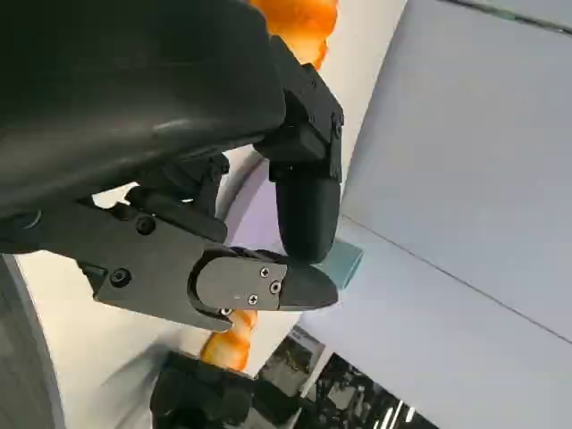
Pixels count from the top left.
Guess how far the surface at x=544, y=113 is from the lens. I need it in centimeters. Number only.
46.5
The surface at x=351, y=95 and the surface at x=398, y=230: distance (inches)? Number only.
10.7
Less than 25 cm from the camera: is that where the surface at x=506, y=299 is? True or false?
false
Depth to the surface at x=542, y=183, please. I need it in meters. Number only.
0.497
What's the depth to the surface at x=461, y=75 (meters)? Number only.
0.502
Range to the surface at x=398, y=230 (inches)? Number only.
25.7
